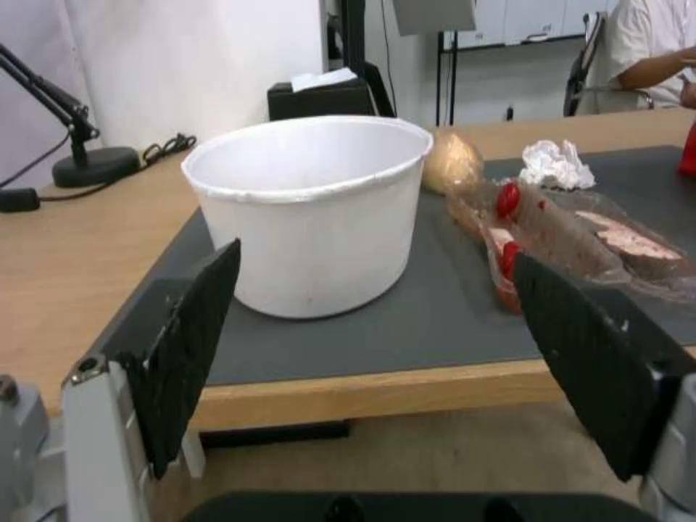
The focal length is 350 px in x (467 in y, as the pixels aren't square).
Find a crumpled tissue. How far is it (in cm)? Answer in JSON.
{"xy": [557, 164], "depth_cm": 46.9}
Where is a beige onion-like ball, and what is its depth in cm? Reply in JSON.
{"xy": [452, 161], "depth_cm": 45.9}
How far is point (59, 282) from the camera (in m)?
0.38
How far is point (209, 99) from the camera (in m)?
0.81
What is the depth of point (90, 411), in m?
0.07
